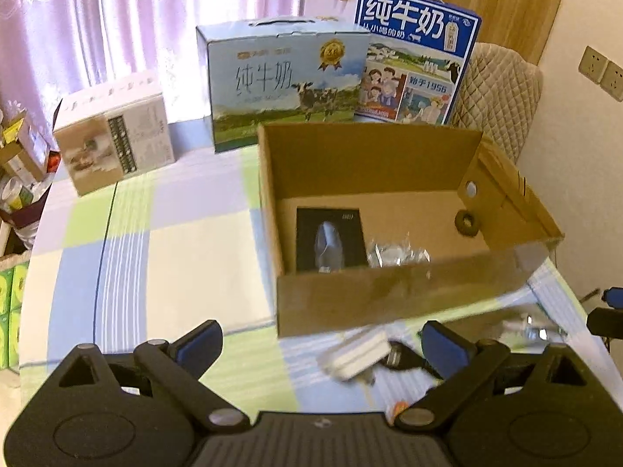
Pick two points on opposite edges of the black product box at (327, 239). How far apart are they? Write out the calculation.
Actual size: about 7.8 cm
Edges: (296, 239), (363, 239)
Apparent size = 363 - 296 = 67 px
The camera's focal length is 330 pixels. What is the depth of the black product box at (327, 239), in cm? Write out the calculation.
Distance = focal length * actual size / apparent size = 330 * 7.8 / 67 = 38.4 cm
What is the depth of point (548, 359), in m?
0.073
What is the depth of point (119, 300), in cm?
33.5
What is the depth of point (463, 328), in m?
0.328
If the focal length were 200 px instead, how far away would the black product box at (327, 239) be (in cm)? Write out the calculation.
Distance = focal length * actual size / apparent size = 200 * 7.8 / 67 = 23.3 cm
